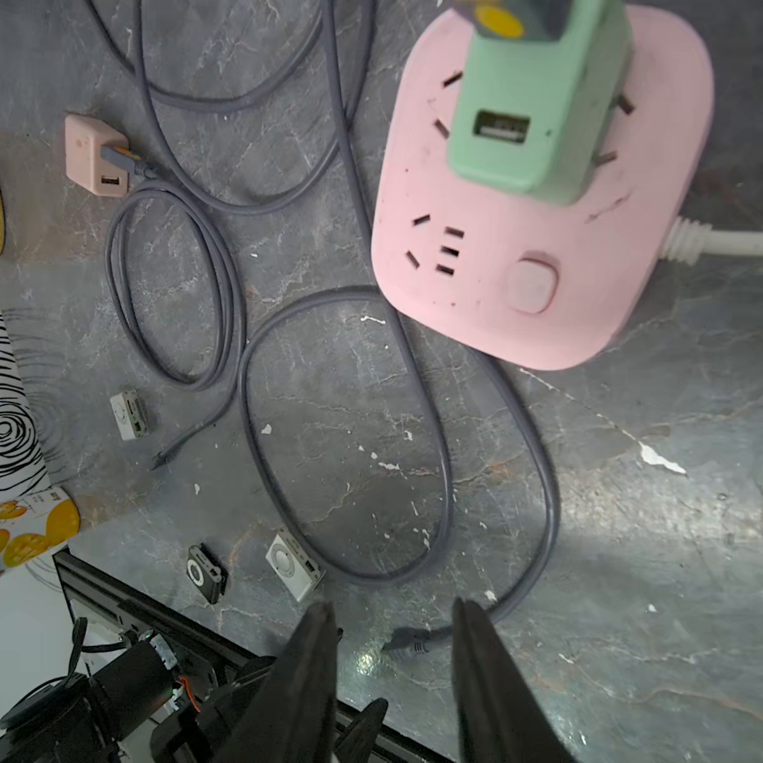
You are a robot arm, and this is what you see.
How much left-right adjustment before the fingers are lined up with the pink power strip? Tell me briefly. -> Something like 1.6 inches right.
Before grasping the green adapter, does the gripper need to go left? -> no
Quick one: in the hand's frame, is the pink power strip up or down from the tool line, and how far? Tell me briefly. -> 2.1 inches up.
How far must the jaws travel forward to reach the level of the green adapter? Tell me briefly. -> 1.6 inches more.
